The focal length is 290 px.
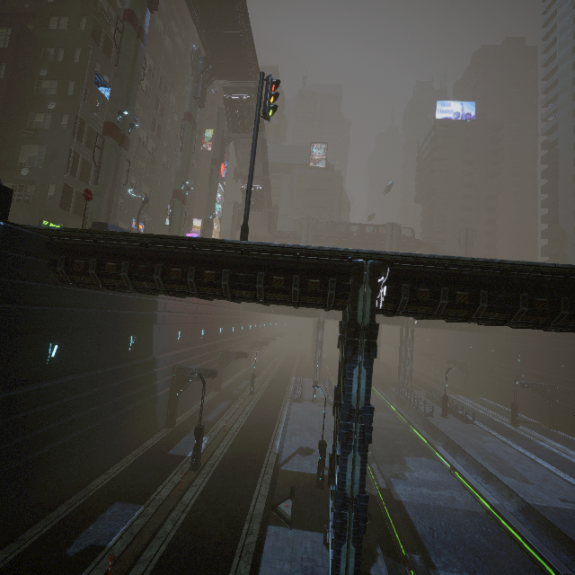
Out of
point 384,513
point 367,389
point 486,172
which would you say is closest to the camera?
point 367,389

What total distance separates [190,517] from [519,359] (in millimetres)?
43977

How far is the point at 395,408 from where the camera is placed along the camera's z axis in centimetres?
3641

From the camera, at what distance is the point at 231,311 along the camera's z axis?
39562mm

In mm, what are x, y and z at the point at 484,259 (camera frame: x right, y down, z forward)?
(6441, -924, 9391)

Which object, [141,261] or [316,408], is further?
[316,408]

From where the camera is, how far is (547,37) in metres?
58.1

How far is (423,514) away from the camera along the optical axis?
55.5 ft

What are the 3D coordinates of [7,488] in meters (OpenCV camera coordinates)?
(-10.53, 7.56, 10.82)

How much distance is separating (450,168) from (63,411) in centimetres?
8572

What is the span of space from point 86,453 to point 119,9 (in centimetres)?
3756

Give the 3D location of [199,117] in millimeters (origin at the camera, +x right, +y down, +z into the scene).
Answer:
(-14282, -27759, 46875)

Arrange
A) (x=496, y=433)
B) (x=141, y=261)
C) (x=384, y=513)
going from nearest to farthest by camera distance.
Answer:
(x=141, y=261) → (x=384, y=513) → (x=496, y=433)

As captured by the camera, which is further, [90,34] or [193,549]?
[90,34]

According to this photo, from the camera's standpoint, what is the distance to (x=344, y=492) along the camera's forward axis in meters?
10.1

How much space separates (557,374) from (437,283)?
1392 inches

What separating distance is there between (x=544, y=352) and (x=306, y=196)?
55.6 metres

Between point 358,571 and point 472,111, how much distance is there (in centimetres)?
9460

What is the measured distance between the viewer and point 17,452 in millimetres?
11000

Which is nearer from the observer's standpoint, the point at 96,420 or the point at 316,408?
the point at 96,420

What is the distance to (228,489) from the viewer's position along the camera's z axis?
621 inches

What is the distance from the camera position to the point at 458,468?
21547 millimetres

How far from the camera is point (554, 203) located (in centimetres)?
5291
